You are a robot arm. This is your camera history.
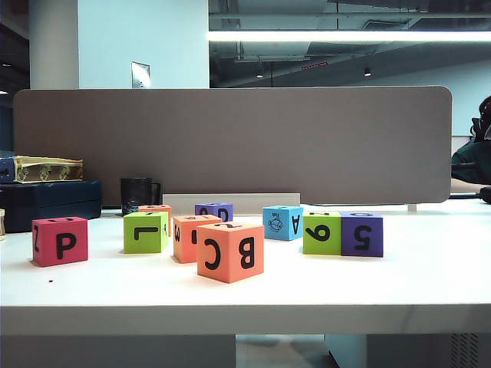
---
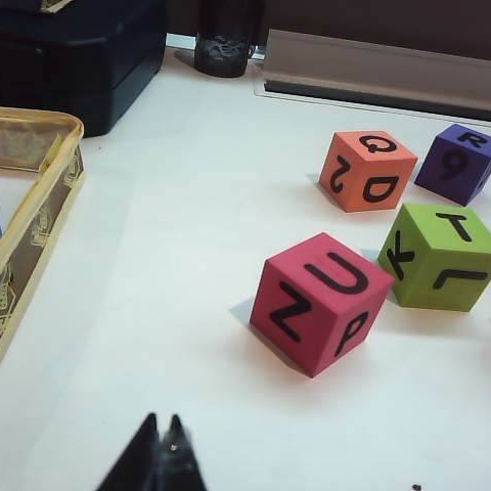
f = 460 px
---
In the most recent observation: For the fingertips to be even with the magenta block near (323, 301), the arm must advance 4.9 in.
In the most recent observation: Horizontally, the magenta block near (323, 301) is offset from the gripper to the right.
